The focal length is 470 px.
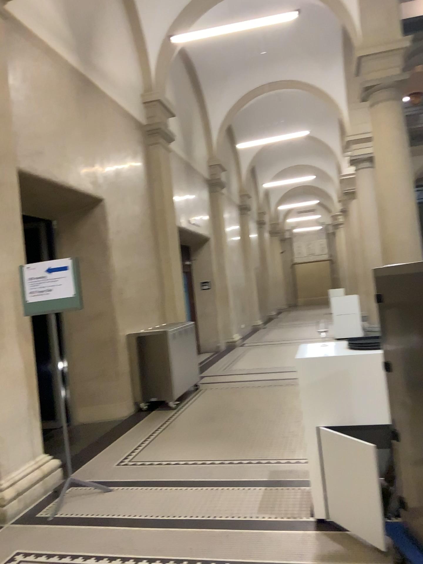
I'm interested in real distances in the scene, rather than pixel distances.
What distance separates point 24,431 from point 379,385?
269 centimetres

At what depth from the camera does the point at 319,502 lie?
2832 mm

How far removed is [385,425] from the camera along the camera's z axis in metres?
2.66

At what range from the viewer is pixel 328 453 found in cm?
272

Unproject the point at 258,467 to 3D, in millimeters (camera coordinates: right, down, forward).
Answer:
(361, 1483, 3732)

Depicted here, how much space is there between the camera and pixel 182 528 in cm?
290

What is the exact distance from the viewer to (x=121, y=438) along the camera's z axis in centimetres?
481

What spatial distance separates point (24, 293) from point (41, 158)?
148cm

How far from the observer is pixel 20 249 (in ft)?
12.7

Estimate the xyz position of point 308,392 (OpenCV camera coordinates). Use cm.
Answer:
(57, 67, 280)

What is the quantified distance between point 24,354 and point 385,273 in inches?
113

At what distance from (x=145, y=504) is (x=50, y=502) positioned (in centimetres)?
73

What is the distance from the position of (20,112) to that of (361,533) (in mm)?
4298

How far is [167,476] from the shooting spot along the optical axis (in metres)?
3.73

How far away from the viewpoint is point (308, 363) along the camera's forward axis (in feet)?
9.41

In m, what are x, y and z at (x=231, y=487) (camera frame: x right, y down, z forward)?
(0.14, 1.50, 3.42)

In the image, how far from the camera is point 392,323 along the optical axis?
213cm
